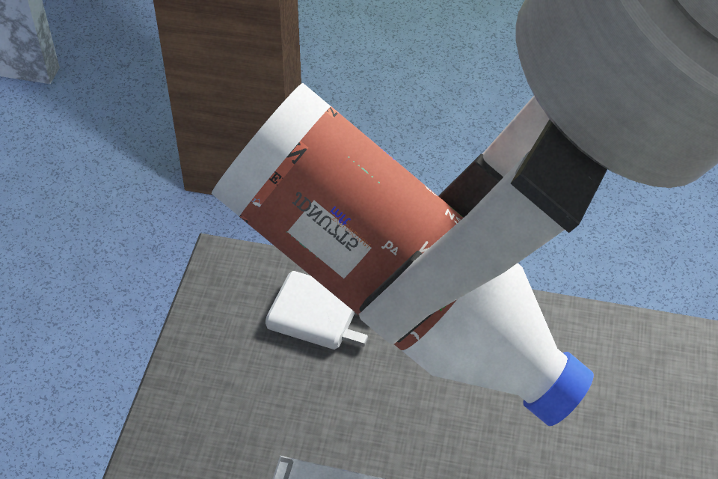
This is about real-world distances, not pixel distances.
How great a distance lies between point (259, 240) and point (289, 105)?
4.736ft

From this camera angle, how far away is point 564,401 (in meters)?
0.473

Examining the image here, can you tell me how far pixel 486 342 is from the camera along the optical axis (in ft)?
1.498

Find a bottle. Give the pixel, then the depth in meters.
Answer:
[373, 233], 0.450 meters

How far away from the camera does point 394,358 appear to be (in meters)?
0.689

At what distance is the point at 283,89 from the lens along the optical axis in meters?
1.722

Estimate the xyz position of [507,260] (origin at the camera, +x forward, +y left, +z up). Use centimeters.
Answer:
(37.1, -4.8, -0.7)

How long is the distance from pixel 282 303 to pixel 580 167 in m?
0.368

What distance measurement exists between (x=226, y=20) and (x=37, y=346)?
579mm

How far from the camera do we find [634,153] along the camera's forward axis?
35.0 centimetres

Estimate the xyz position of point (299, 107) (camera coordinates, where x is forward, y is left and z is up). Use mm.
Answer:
(454, 24, 53)

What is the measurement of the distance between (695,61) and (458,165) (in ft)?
5.515

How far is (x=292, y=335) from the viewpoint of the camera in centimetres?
69.3

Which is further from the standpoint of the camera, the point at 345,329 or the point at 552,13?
the point at 345,329

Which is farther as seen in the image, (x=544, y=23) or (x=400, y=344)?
(x=400, y=344)

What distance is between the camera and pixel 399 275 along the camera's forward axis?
433mm

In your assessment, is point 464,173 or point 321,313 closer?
point 464,173

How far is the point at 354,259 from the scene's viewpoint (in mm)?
453
